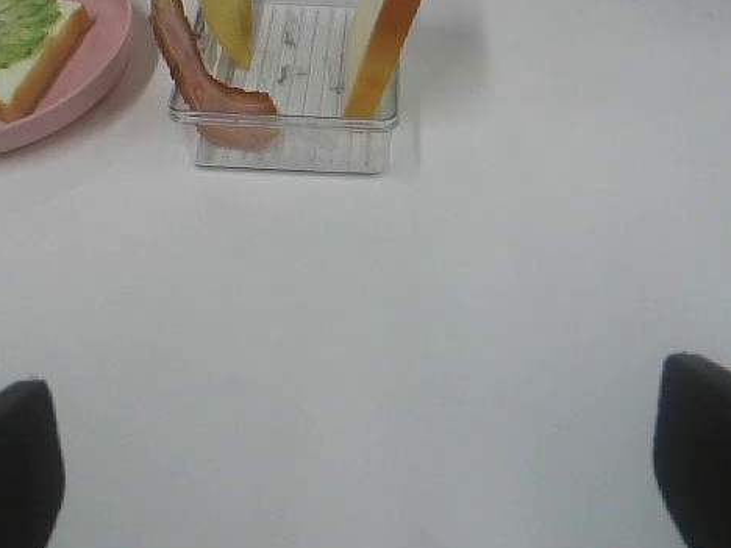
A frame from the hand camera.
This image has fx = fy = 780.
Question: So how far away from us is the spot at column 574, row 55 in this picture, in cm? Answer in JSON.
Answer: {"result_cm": 55.0}

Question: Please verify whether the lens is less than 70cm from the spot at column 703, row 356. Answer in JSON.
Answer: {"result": true}

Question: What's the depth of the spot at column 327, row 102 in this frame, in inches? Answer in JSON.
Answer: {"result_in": 20.3}

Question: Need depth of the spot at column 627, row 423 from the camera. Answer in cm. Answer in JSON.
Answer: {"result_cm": 38.5}

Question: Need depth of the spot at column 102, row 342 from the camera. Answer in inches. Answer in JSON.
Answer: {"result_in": 15.8}

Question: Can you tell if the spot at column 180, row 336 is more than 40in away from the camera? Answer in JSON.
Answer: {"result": false}

